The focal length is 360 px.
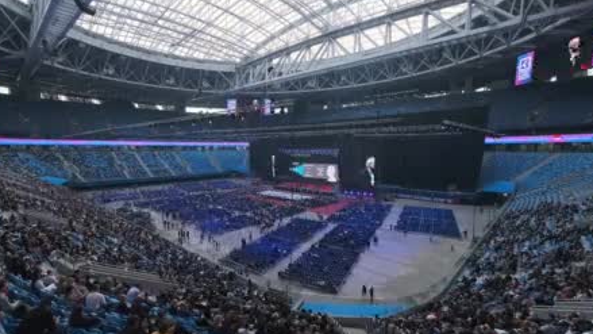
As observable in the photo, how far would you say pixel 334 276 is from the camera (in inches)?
745

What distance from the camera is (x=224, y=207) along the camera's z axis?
3548cm

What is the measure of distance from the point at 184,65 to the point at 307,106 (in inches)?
989

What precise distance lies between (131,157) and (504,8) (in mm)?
45058

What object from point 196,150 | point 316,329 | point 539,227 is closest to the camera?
point 316,329

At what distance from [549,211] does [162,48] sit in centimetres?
3698

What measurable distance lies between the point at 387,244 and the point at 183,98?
40891 mm

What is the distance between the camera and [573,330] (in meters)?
7.53

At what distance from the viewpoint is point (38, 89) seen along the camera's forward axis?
145 feet

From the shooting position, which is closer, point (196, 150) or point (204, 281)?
point (204, 281)

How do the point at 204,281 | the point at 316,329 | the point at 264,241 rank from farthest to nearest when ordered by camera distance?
the point at 264,241
the point at 204,281
the point at 316,329

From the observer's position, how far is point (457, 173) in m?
39.2

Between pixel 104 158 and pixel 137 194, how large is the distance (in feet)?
31.7

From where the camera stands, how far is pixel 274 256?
2213 cm

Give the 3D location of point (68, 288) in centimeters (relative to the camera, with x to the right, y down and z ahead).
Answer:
(-482, 256, 712)

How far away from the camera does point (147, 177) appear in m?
47.2

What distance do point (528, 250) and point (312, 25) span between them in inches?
962

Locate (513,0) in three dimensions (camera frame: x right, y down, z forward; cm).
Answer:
(1271, -975, 2280)

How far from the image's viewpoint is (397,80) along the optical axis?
38148 mm

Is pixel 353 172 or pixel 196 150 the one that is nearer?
pixel 353 172

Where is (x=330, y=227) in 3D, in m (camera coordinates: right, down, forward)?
(2.76, 5.18, 30.61)

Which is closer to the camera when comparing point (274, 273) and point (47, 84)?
point (274, 273)

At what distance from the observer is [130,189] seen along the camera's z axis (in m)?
43.2
